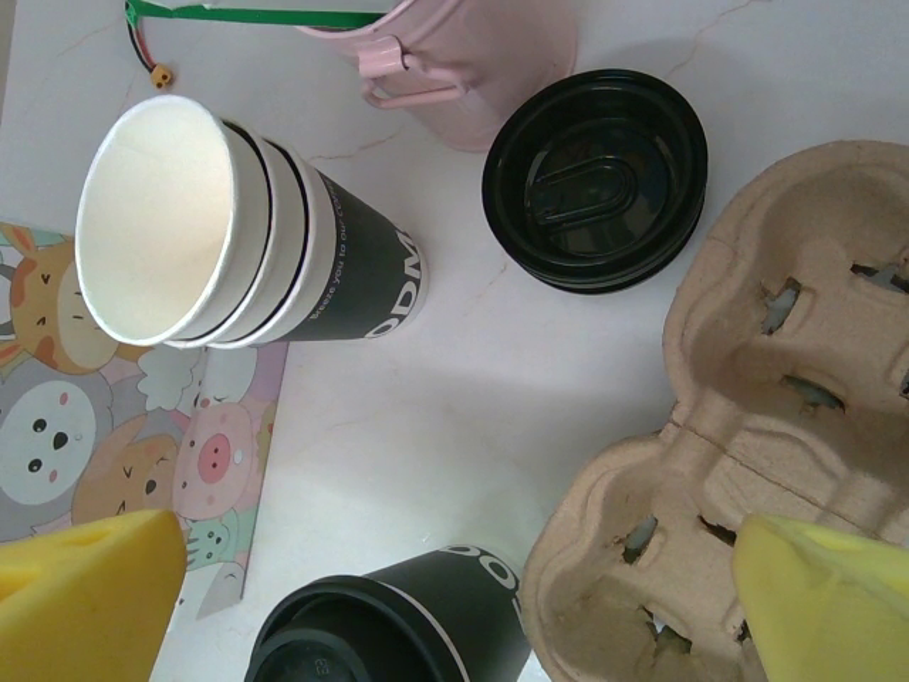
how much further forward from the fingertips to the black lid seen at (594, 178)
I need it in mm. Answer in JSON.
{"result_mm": 179}
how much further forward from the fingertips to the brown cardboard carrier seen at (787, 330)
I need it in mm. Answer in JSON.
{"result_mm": 118}
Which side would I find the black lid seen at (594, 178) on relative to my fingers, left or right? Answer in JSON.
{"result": "right"}
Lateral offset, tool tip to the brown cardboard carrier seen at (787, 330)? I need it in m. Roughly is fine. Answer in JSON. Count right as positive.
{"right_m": 0.12}
